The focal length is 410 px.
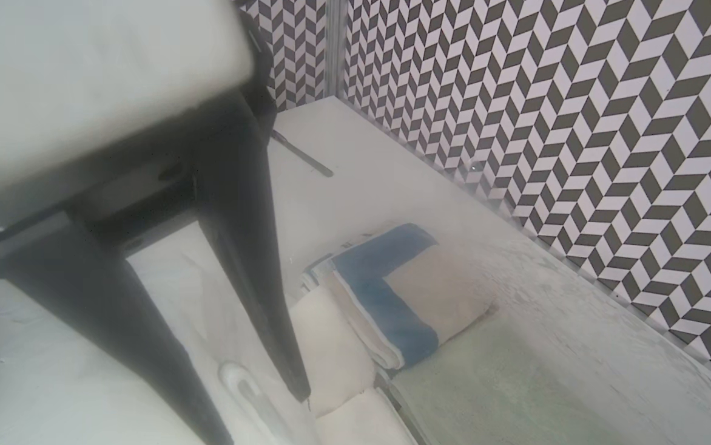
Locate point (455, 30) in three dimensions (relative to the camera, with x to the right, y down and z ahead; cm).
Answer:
(13.5, -25.3, 64.3)

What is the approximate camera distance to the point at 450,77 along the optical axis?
67.4cm

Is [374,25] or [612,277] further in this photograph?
[374,25]

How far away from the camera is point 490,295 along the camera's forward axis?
559 millimetres

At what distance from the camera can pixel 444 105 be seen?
0.698 meters

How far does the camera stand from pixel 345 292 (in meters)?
0.507

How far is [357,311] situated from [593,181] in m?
0.327

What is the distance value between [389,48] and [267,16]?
0.217m

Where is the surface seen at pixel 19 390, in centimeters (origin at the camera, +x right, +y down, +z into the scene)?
(-34.5, 16.0, 35.6)

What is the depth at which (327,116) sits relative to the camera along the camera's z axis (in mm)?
849

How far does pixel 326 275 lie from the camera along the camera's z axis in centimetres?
52.5

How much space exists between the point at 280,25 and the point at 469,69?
339 mm

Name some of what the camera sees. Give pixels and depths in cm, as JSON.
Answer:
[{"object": "blue-and-beige folded towel", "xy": [400, 294], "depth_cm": 52.9}]

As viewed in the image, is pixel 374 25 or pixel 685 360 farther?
pixel 374 25

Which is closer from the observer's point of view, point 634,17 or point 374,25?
point 634,17

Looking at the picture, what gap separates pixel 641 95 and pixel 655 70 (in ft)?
0.080

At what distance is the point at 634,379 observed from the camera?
1.668 ft

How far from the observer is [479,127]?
66.1cm
